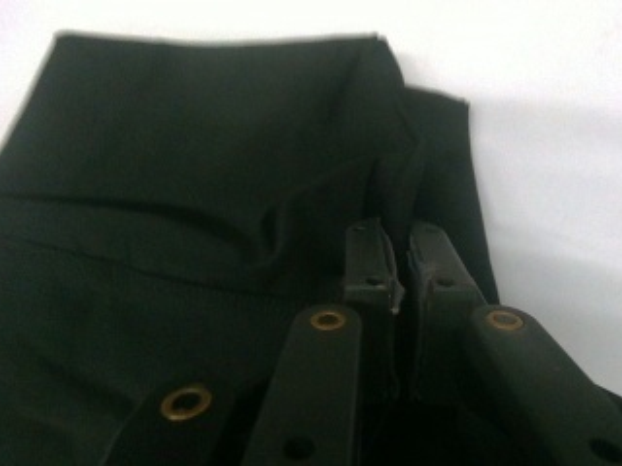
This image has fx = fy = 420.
Between the spot at x=358, y=33 and the spot at x=391, y=140, the one lying at greater depth is the spot at x=358, y=33.
The spot at x=523, y=156 is at a depth of 13.1 cm.
The estimated depth of the spot at x=492, y=175 from the camera is 13.0 cm.
The range from the camera to the spot at x=403, y=171 is 13.0 cm.
